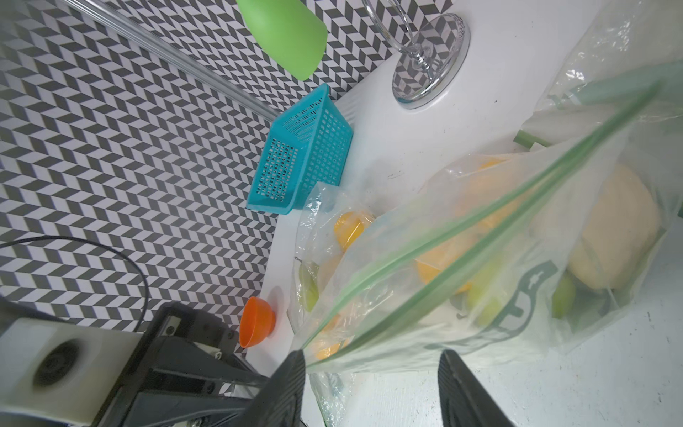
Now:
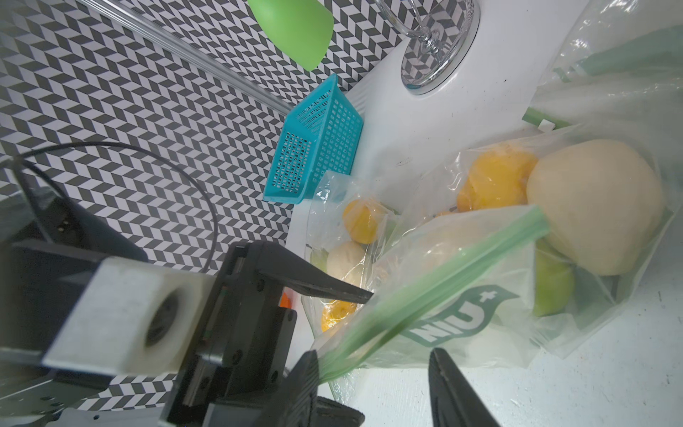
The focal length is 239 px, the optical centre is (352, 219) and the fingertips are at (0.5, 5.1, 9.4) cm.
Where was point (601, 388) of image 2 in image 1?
[596, 406]
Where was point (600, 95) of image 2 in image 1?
[590, 122]
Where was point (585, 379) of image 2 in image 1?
[581, 397]
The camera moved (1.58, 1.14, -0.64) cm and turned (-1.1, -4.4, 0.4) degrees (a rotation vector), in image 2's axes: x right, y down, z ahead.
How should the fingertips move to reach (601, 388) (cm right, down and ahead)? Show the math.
Match in image 1: (596, 406)
Lens distortion: small
Without the rotation = (596, 406) rotated by (1.1, 4.4, -0.4) degrees = (634, 413)
Parallax in x = 634 - 601 = 33 px
Pixels from centre = 634 - 352 = 282 px
Depth = (focal length · move right - pixels from centre · move ahead) / parallax = (239 · 1.58 - 282 · (-0.64)) / 33 = (377.62 - (-180.48)) / 33 = 558.1 / 33 = 16.9 cm
Right of the camera ≈ 17.6 cm
Down from the camera ≈ 11.2 cm
Offset = (right, down, depth) - fingertips = (17.6, 11.2, 16.9) - (0.5, 5.1, 9.4) = (17.1, 6.1, 7.5) cm
Between the fingers? no
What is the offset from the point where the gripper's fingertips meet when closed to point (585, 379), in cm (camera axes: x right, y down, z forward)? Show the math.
Match in image 1: (581, 397)
Lens distortion: small
Without the rotation = (581, 397) rotated by (1.1, 4.4, -0.4) degrees = (617, 402)
Parallax in x = 617 - 585 = 32 px
Pixels from centre = 617 - 352 = 265 px
Depth = (focal length · move right - pixels from centre · move ahead) / parallax = (239 · 1.58 - 265 · (-0.64)) / 32 = (377.62 - (-169.6)) / 32 = 547.22 / 32 = 17.1 cm
Right of the camera ≈ 16.7 cm
Down from the camera ≈ 10.7 cm
Offset = (right, down, depth) - fingertips = (16.7, 10.7, 17.1) - (0.5, 5.1, 9.4) = (16.2, 5.6, 7.7) cm
Between the fingers? no
